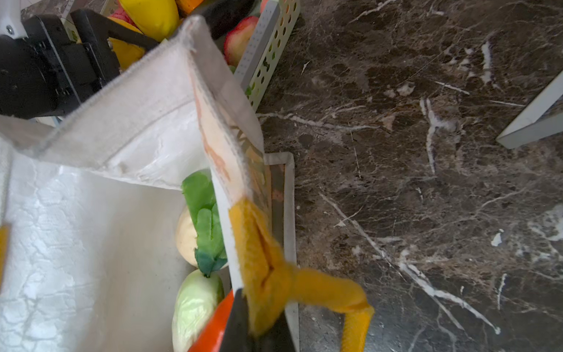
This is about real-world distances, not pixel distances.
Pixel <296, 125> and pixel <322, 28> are 11.6 centimeters apart.
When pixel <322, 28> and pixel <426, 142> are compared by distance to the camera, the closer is pixel <426, 142>.
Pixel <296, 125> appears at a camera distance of 28.5 centimeters.
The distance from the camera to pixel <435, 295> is 23.7 centimeters.
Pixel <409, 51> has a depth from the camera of 26.6 centimeters.
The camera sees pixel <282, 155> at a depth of 28.1 centimeters.
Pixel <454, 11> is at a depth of 26.0 centimeters.
